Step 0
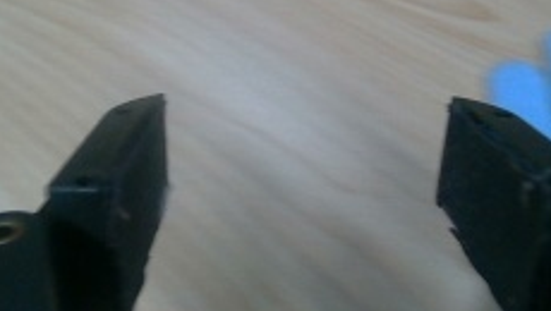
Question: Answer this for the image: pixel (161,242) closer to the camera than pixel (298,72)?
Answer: Yes

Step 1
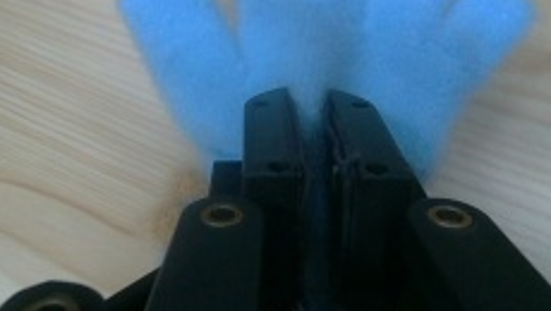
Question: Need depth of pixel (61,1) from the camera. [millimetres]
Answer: 169 mm

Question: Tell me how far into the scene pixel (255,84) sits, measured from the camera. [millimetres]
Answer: 125 mm

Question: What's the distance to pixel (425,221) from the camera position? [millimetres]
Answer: 72 mm

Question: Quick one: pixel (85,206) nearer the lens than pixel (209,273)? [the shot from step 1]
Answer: No

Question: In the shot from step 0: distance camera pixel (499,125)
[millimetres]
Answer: 87 mm

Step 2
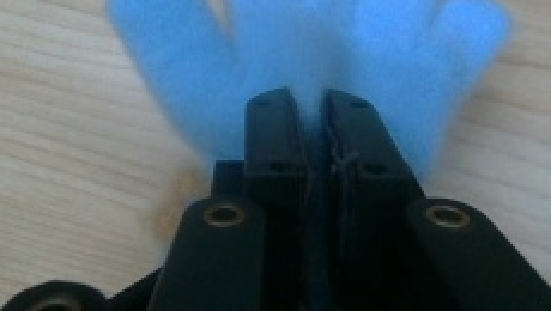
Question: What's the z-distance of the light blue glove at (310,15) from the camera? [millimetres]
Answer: 134 mm

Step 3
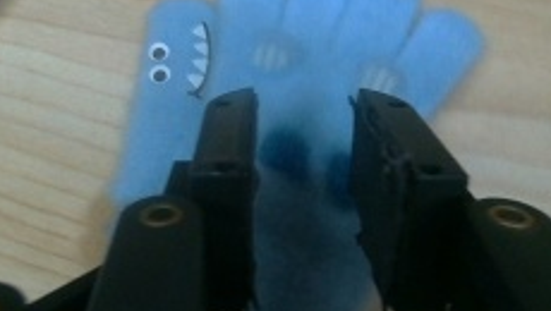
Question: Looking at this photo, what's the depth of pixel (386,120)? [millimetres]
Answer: 90 mm

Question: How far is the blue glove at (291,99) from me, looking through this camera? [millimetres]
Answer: 124 mm

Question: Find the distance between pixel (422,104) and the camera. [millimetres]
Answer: 129 mm

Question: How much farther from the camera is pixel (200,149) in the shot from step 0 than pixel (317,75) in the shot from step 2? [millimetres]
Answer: 60 mm

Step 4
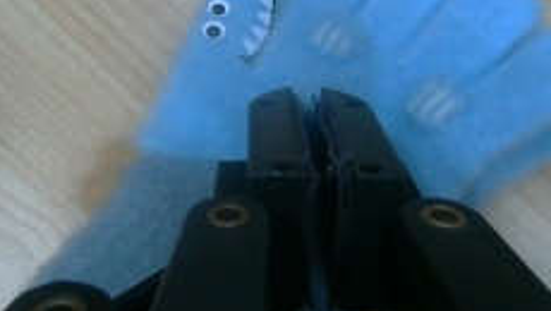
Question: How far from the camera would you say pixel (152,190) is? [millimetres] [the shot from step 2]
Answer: 148 mm

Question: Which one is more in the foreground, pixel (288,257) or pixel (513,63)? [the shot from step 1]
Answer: Pixel (288,257)

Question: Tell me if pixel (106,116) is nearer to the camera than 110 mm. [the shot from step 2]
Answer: No

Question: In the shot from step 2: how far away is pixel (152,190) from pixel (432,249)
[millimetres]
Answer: 97 mm

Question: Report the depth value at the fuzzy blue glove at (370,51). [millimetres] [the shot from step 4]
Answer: 118 mm

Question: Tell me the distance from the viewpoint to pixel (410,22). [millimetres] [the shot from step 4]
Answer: 119 mm

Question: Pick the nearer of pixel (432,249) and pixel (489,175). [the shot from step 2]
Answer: Pixel (432,249)

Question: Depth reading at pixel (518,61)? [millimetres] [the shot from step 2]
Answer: 156 mm

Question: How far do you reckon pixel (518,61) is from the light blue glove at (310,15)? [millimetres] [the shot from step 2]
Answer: 68 mm

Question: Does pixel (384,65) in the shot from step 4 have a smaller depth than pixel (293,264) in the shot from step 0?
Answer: Yes

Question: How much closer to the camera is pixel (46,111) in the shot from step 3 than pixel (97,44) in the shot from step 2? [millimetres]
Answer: 27 mm

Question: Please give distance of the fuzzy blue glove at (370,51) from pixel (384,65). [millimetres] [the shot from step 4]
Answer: 5 mm

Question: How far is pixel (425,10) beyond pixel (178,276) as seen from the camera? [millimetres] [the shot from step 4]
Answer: 58 mm

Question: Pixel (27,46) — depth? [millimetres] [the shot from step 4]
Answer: 138 mm

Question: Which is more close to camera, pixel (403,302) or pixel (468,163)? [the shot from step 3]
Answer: Pixel (403,302)

